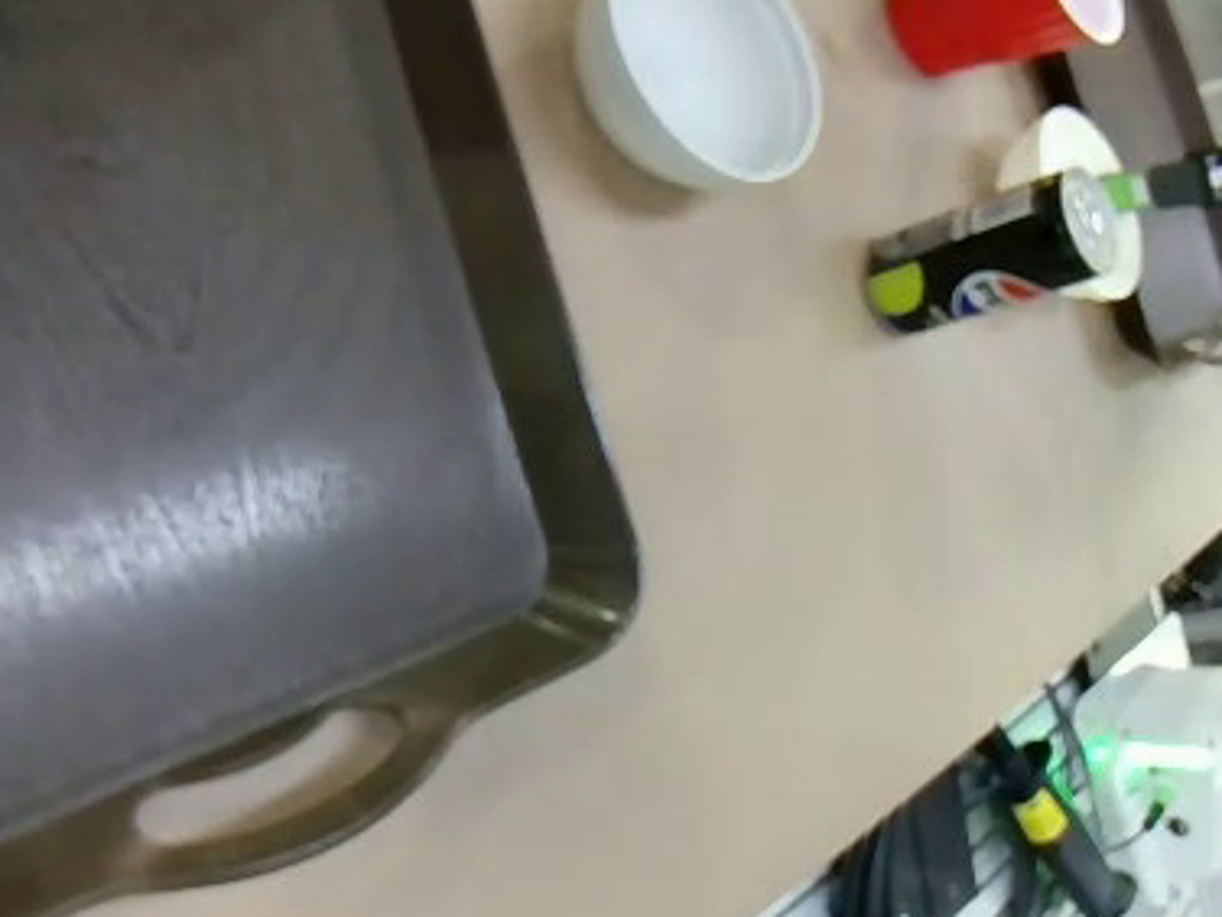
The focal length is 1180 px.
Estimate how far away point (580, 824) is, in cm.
39.2
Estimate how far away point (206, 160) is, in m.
0.317
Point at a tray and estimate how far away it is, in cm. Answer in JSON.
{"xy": [134, 424], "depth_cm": 29.5}
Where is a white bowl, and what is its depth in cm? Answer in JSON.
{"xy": [697, 66], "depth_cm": 46.9}
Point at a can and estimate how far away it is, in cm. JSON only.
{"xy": [1035, 239], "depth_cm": 48.3}
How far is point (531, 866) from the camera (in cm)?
37.6
